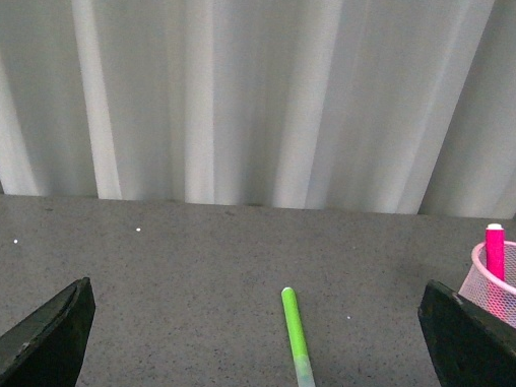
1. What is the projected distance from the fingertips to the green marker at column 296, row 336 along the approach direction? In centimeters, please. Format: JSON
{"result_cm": 21.8}
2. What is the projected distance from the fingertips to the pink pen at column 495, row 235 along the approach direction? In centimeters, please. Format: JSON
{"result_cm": 24.3}
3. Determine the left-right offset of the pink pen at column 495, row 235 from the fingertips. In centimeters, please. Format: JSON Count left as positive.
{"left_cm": -25.8}
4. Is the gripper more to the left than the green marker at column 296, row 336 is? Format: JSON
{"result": true}
